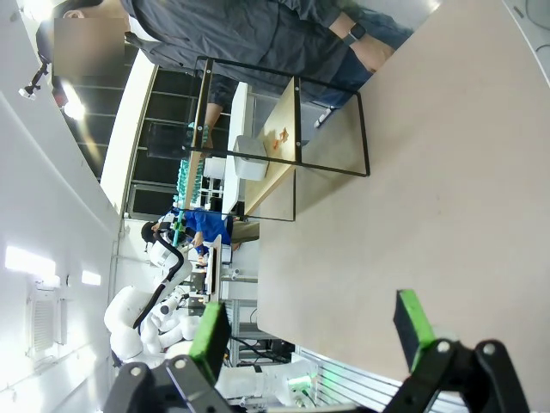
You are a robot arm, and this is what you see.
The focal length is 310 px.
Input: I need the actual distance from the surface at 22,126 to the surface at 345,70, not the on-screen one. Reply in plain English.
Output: ~223 centimeters
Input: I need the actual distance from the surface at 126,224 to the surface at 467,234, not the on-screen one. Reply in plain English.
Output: ~528 centimeters
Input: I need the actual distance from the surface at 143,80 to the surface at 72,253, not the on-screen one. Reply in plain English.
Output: ~365 centimeters
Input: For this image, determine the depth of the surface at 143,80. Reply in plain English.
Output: Its depth is about 519 centimeters.
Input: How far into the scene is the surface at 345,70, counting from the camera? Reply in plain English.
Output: 73 centimeters.
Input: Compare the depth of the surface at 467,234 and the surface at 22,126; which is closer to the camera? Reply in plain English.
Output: Closer: the surface at 467,234
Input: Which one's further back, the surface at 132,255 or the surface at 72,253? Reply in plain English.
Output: The surface at 132,255.
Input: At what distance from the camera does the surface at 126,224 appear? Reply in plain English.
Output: I'd say 491 centimeters.
